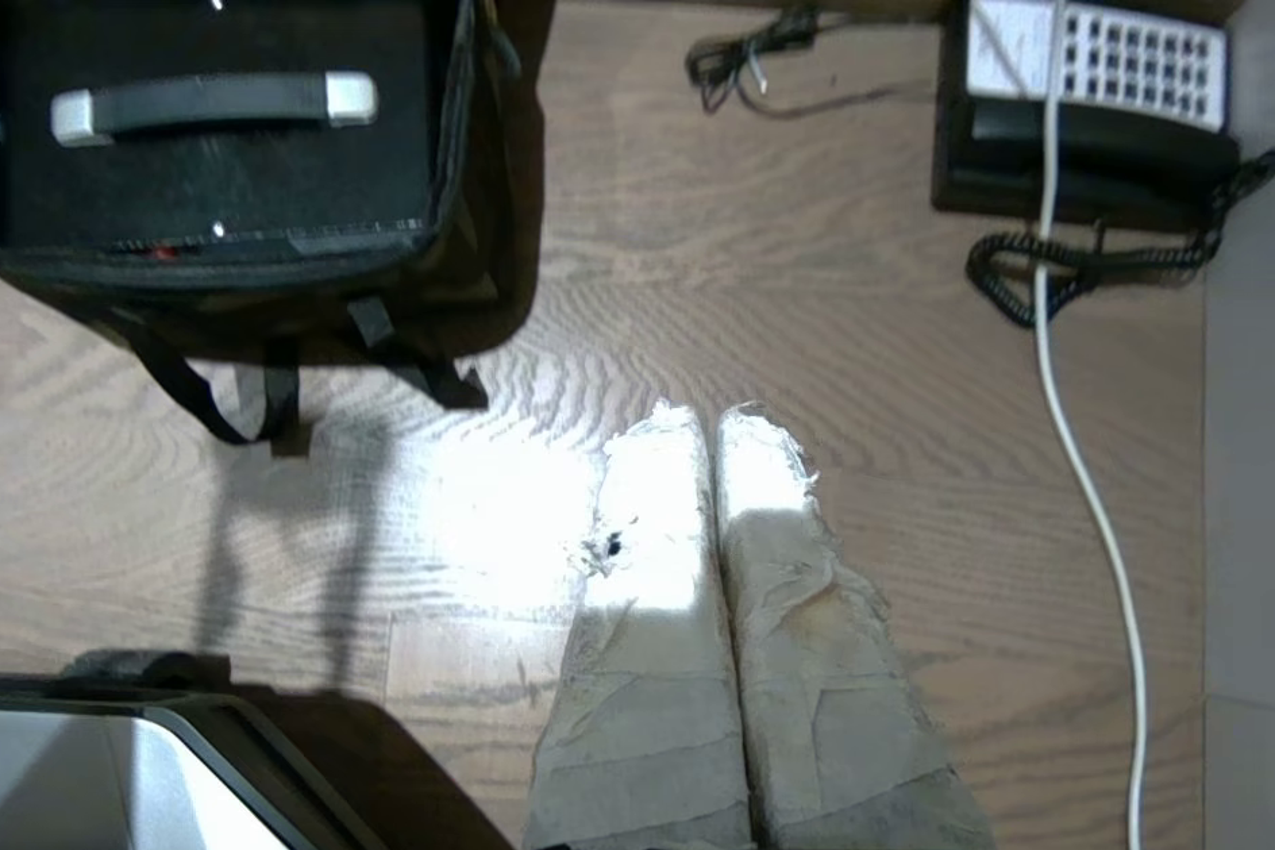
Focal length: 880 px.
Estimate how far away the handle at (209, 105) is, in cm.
54.8
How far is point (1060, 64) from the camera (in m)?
0.64
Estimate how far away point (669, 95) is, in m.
0.69
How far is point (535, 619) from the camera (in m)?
0.66
